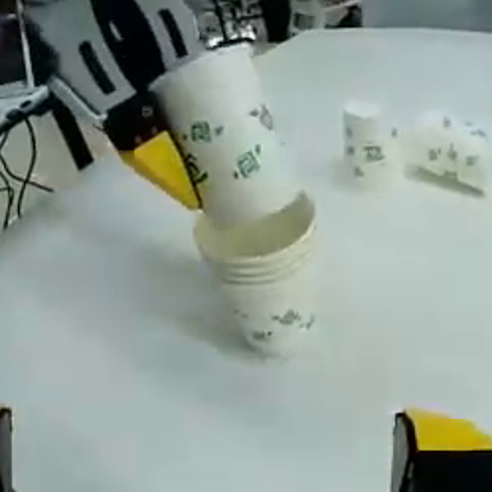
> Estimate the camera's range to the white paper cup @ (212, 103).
7.4 in
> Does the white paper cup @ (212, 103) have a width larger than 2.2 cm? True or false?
true
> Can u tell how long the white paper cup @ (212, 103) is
3.2 in
